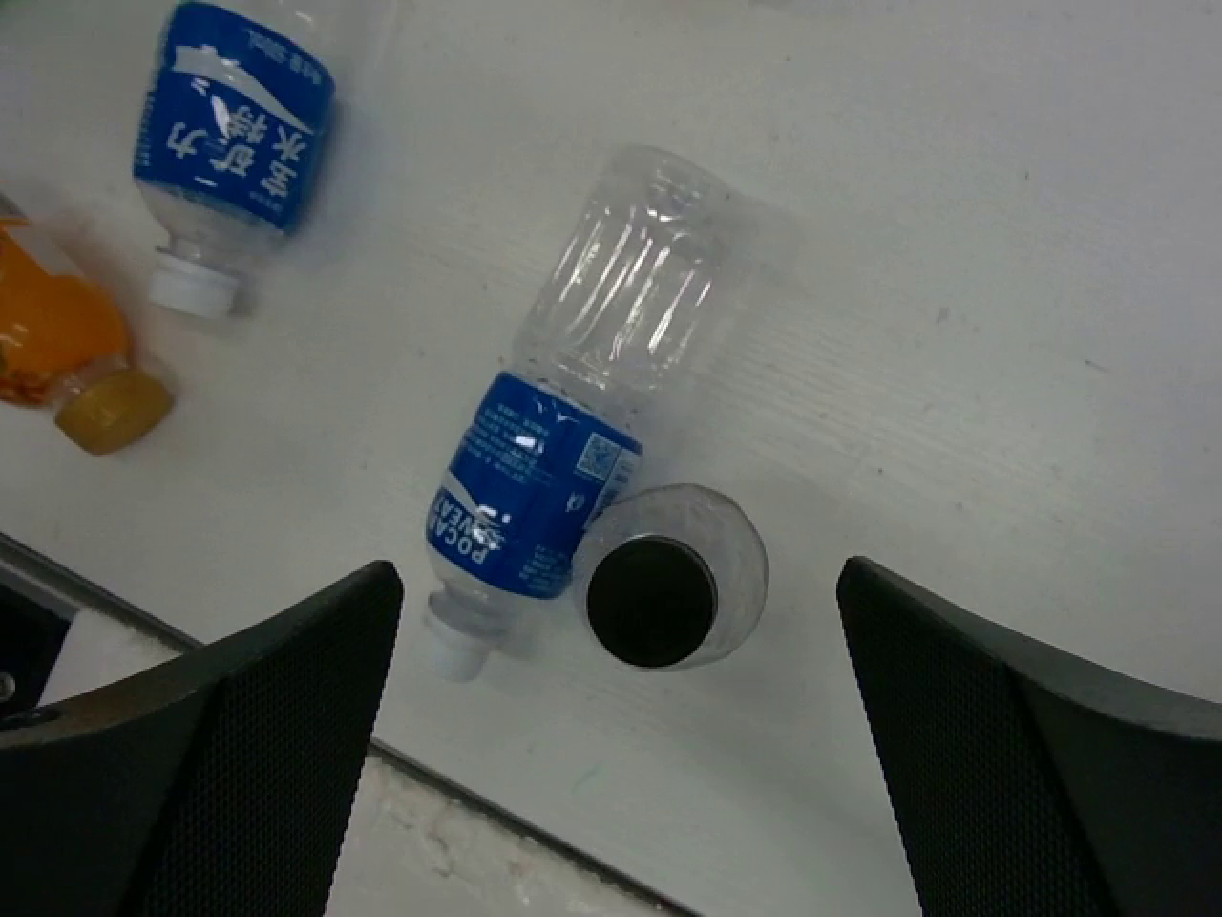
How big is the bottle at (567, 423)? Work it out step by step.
Real span ≈ 23.2 cm
Opposite edges: (436, 669), (702, 172)
Span in the image = √((702 - 436)² + (669 - 172)²) = 564 px
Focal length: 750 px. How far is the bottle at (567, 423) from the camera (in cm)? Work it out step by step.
Depth = focal length × real span / span in the image = 750 × 23.2 / 564 = 30.9 cm
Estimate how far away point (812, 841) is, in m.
0.307
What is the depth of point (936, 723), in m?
0.104
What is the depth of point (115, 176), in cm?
35.5
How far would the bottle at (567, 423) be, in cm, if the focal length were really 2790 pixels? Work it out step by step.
Depth = focal length × real span / span in the image = 2790 × 23.2 / 564 = 114.8 cm
